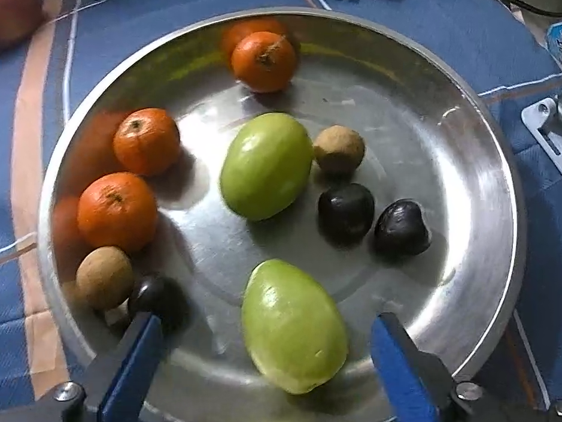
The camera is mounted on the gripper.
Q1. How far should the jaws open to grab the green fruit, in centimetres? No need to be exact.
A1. 4 cm.

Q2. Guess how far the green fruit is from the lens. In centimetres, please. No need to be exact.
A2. 13 cm.

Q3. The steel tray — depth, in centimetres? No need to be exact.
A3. 17 cm.

